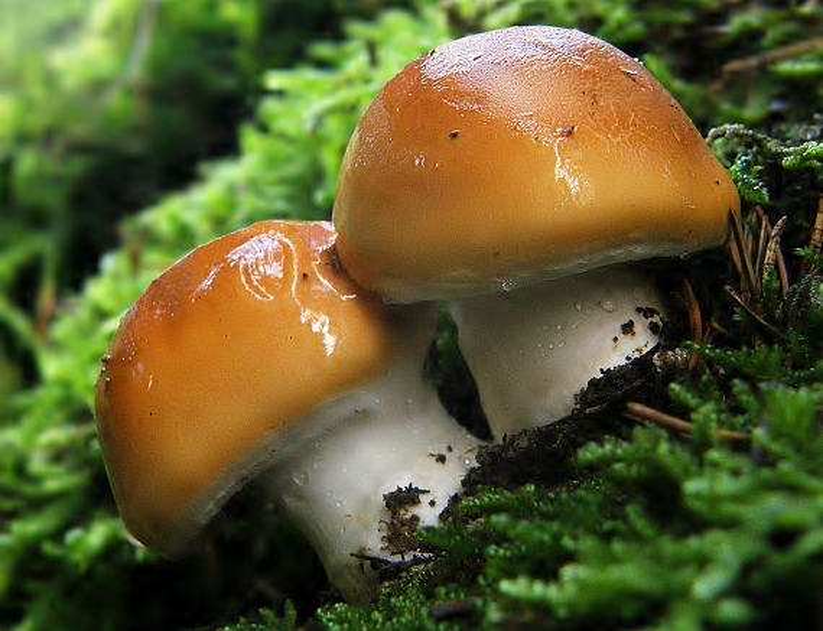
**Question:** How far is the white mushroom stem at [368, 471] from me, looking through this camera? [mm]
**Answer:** Roughly 180 millimetres

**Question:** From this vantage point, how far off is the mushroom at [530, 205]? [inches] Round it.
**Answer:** Roughly 6 inches

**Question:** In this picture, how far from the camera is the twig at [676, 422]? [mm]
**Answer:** Roughly 149 millimetres

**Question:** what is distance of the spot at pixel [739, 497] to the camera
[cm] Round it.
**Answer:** Roughly 12 centimetres

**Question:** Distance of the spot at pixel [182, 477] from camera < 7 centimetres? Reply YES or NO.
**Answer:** NO

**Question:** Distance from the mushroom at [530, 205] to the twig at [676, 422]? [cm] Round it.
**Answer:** Roughly 4 centimetres

